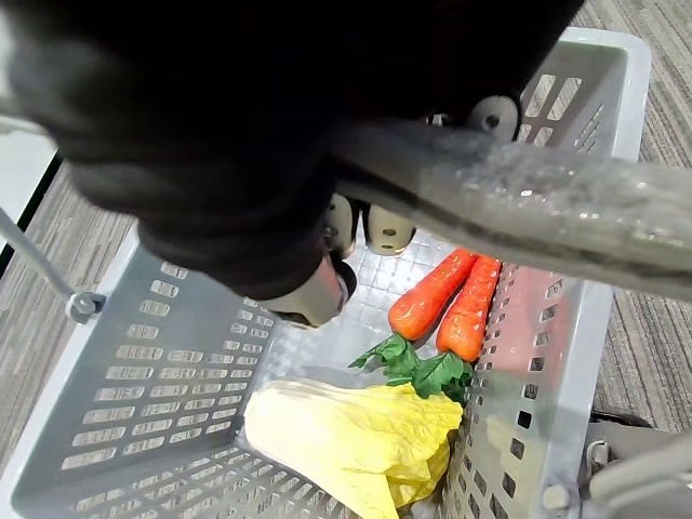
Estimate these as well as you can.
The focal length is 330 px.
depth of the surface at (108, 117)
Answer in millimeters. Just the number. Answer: 45
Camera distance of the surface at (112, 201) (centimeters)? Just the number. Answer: 5.7
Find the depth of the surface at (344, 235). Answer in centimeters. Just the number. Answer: 10.5
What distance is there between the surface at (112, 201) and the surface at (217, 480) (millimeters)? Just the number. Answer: 277
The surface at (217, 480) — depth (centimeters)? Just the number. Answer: 26.1
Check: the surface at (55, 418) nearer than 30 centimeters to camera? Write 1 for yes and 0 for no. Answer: 1
